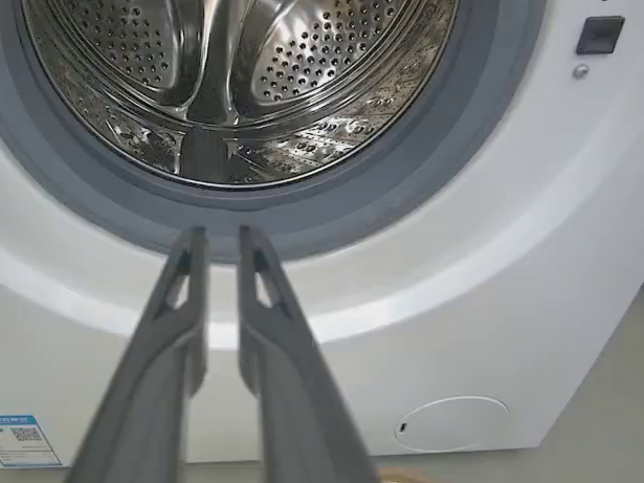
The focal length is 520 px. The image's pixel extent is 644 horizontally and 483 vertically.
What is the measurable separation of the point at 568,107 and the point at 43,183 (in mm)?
352

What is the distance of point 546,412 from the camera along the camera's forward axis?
1.883 ft

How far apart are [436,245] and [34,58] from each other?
1.103 feet

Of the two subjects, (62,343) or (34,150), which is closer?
(34,150)

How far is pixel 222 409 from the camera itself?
1.641 feet

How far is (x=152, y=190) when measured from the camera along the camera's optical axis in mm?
415

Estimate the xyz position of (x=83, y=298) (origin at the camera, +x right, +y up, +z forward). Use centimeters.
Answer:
(-19.6, -4.8, 39.8)

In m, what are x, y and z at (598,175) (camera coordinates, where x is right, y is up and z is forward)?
(0.180, 0.044, 0.370)

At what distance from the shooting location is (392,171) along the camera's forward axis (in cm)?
39.0

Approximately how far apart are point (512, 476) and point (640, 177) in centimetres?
39.4

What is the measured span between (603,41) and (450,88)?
89mm

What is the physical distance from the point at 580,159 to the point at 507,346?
0.181 m

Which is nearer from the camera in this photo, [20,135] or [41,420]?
[20,135]

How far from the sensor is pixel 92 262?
0.384m

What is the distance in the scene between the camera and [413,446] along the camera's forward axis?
0.594 m

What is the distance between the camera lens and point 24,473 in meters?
0.567

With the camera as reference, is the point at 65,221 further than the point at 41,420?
No

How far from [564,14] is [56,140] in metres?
0.328

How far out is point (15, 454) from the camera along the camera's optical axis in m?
0.521

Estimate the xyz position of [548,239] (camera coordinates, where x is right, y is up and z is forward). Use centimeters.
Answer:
(15.9, 0.2, 39.8)

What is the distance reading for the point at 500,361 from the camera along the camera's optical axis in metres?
0.498
